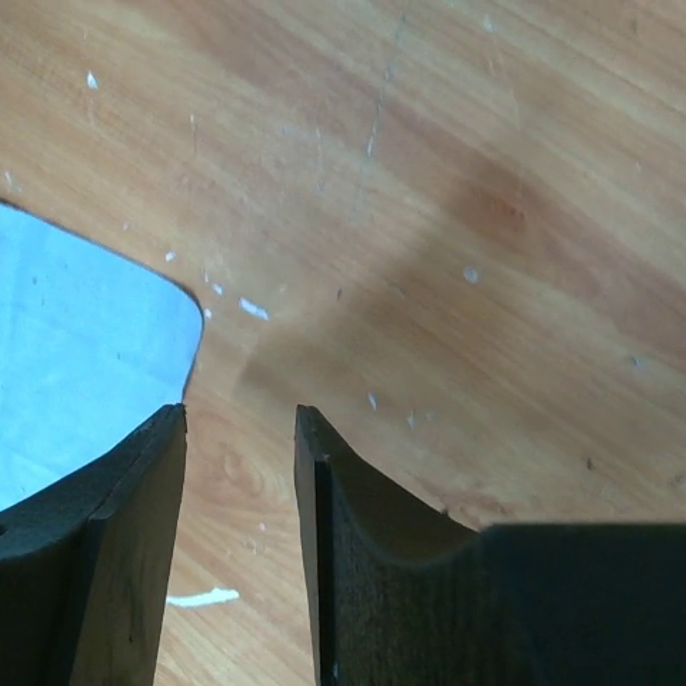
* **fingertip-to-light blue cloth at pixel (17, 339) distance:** 8.7 centimeters
